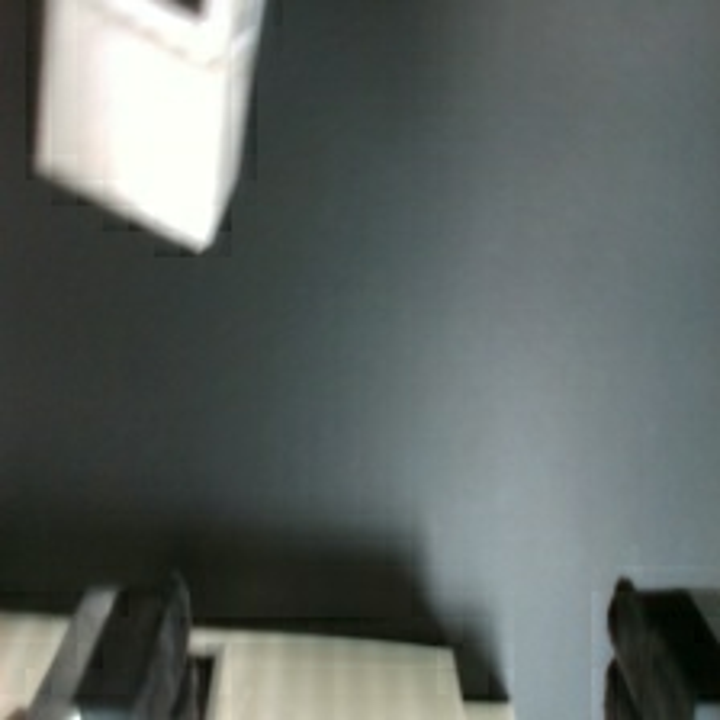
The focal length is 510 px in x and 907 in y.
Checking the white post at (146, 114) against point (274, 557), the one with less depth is the white post at (146, 114).
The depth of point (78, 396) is 137 millimetres.
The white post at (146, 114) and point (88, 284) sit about 38 millimetres from each other.
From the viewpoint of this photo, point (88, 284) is 131 millimetres away.
